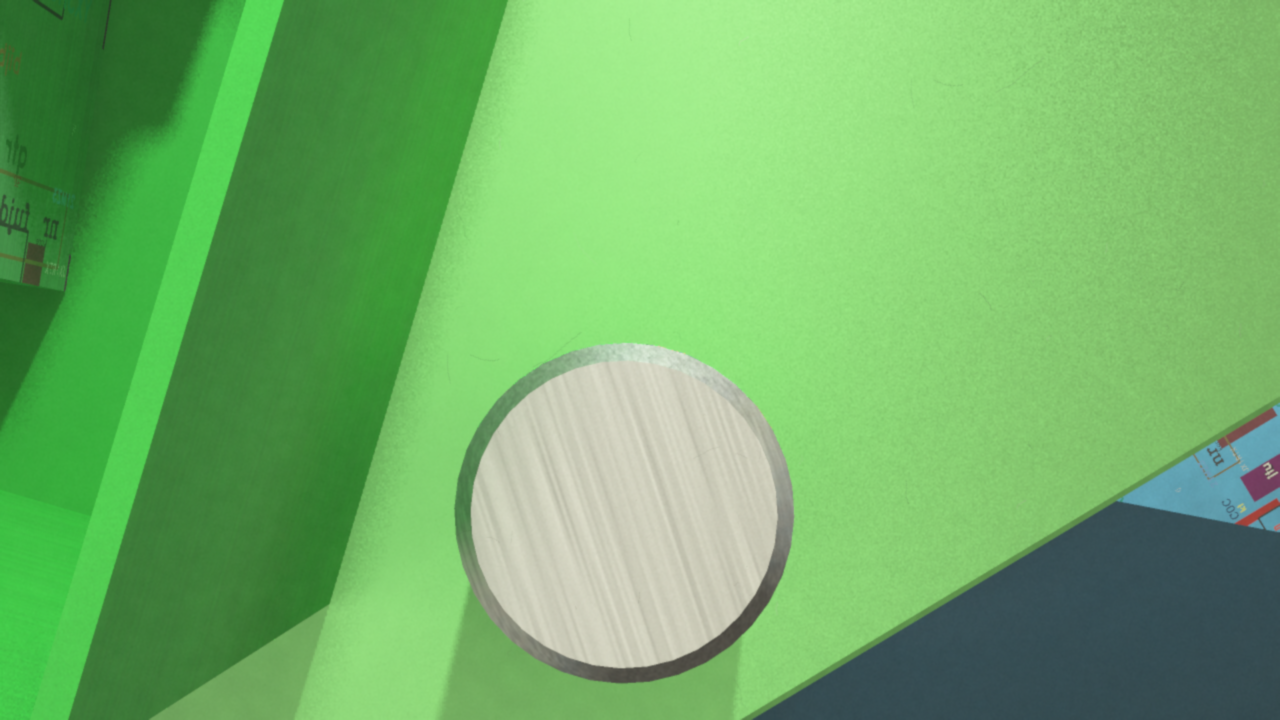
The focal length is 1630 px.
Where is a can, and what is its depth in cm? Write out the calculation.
Location: (624, 513)
Opposite edges: (548, 664), (700, 361)
Span in pixels = sqrt((700 - 548)^2 + (664 - 361)^2) = 339 px
Physical span: about 7.3 cm
Depth = focal length * physical span / span in pixels = 1630 * 7.3 / 339 = 35.1 cm
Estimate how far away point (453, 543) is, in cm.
46.0
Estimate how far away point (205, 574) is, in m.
0.300
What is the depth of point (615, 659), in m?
0.350
